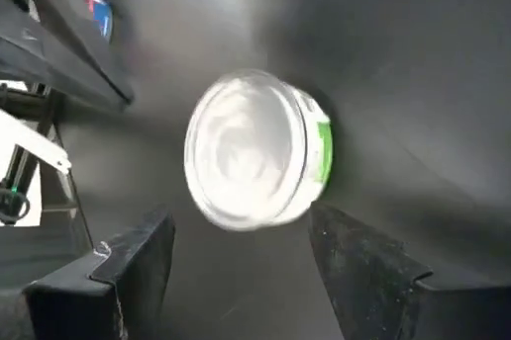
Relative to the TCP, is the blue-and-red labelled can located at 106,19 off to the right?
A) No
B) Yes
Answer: A
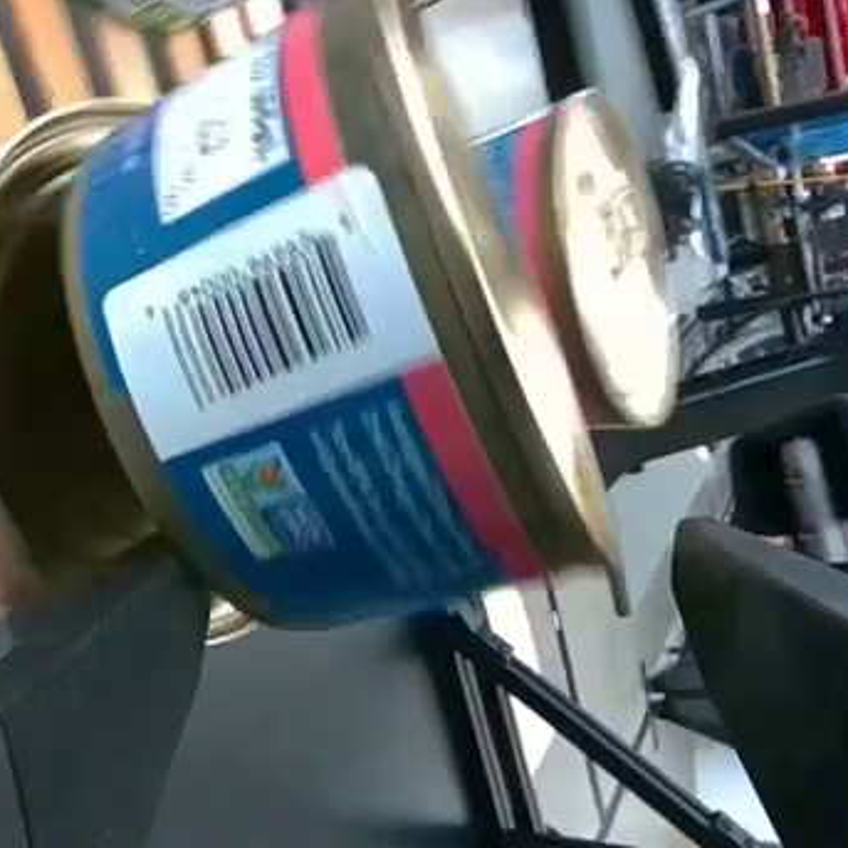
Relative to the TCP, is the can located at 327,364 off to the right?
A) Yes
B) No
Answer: B
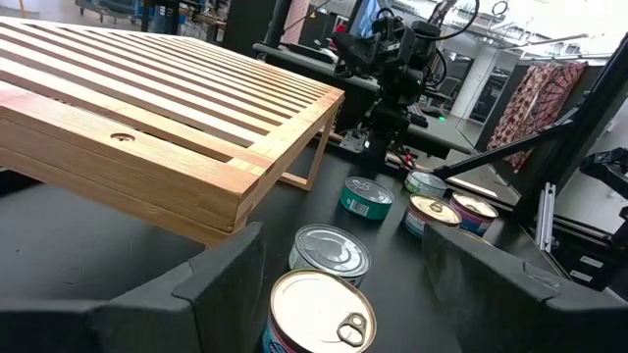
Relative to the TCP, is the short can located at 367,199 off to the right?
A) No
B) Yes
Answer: B
